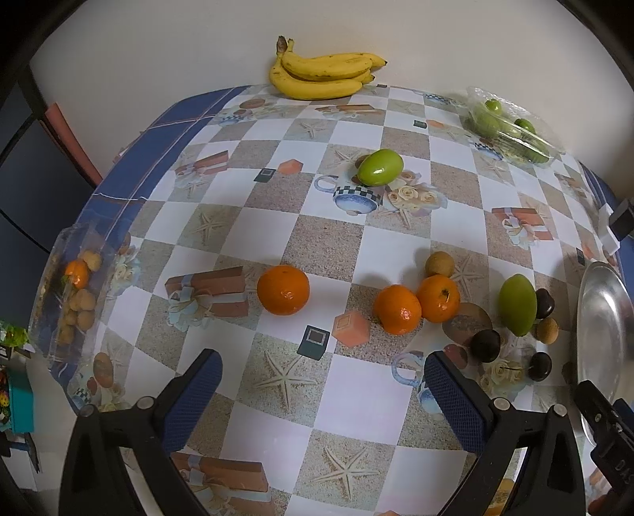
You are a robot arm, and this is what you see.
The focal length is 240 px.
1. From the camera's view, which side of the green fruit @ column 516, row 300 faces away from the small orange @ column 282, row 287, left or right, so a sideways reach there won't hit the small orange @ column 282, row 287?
right
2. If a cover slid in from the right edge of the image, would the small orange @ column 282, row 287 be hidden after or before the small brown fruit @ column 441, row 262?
after
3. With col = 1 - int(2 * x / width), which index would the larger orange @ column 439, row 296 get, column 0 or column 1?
column 0
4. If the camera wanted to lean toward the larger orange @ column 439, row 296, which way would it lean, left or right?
right
